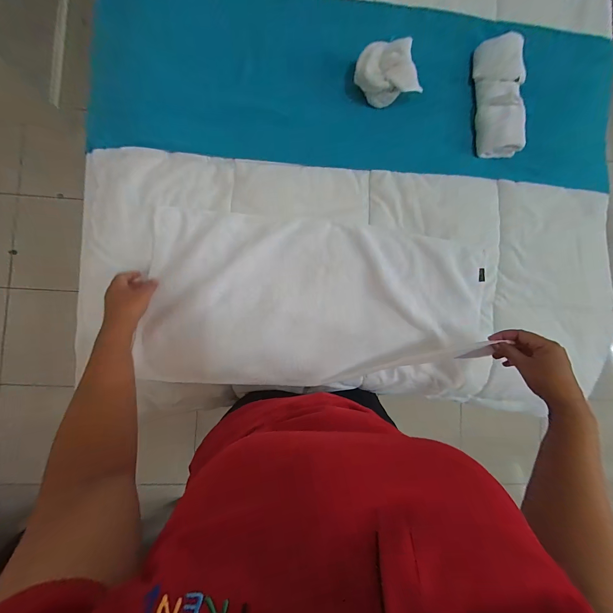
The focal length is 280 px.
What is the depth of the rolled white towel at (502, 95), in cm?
59.1
